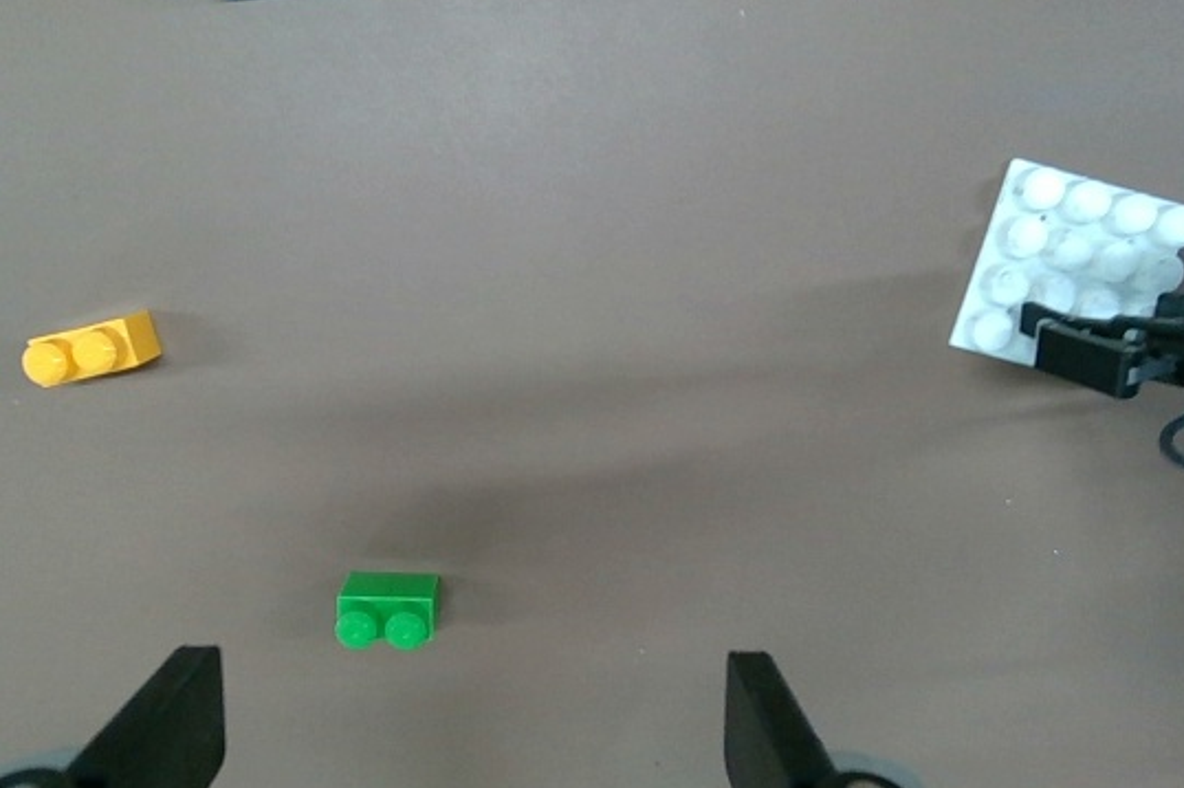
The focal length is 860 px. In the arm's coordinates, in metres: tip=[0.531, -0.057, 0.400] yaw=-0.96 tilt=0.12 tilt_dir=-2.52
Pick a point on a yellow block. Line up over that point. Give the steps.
Yellow block: pixel (113, 346)
Where the gripper would land: (515, 314)
Offset right in the picture ≈ -0.244 m
Offset up in the picture ≈ -0.005 m
Picture right, in the arm's axes = (cos(yaw), sin(yaw)) = (cos(-0.96), sin(-0.96)) = (0.574, -0.819)
Picture up, in the arm's axes = (-sin(yaw), cos(yaw)) = (0.819, 0.574)
Move = offset right × picture right + offset up × picture up = -0.244 × (0.574, -0.819) + (-0.005) × (0.819, 0.574) = (-0.144, 0.197) m
Target = tip + move = (0.531, -0.057) + (-0.144, 0.197) = (0.387, 0.140) m
Distance to move = √((-0.144)² + 0.197²) = 0.244 m
Lined up already (within 0.02 m)? 0.244 ≥ 0.02, so no
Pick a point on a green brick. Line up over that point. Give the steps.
Green brick: pixel (390, 606)
Where the gripper would land: (515, 314)
Offset right in the picture ≈ -0.086 m
Offset up in the picture ≈ -0.183 m
Picture right, in the arm's axes = (cos(yaw), sin(yaw)) = (cos(-0.96), sin(-0.96)) = (0.574, -0.819)
Picture up, in the arm's axes = (-sin(yaw), cos(yaw)) = (0.819, 0.574)
Move = offset right × picture right + offset up × picture up = -0.086 × (0.574, -0.819) + (-0.183) × (0.819, 0.574) = (-0.199, -0.035) m
Target = tip + move = (0.531, -0.057) + (-0.199, -0.035) = (0.332, -0.092) m
Distance to move = √((-0.199)² + (-0.035)²) = 0.202 m
Lined up already (within 0.02 m)? 0.202 ≥ 0.02, so no
